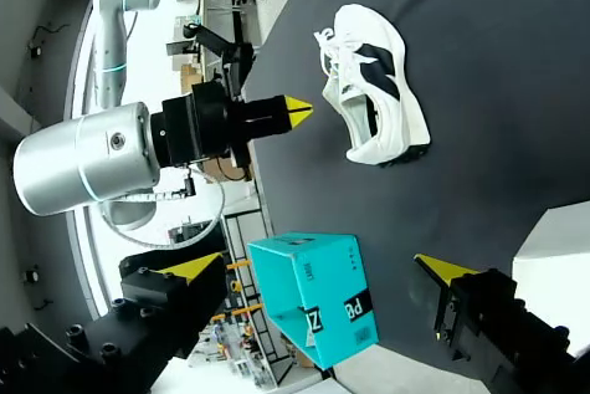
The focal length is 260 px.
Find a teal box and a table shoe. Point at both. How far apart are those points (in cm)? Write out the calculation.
Teal box: pixel (316, 296), depth ≈ 47.4 cm
Table shoe: pixel (374, 85), depth ≈ 34.3 cm
Difference in the image plane ≈ 38.2 cm
Depth difference = 47.4 - 34.3 = 13.1 cm
Straight-line distance = √(difference in the image plane² + depth difference²) = √(38.2² + 13.1²) = 40.4 cm
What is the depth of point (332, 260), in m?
0.513
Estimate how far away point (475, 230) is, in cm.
30.8
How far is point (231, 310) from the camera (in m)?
2.386
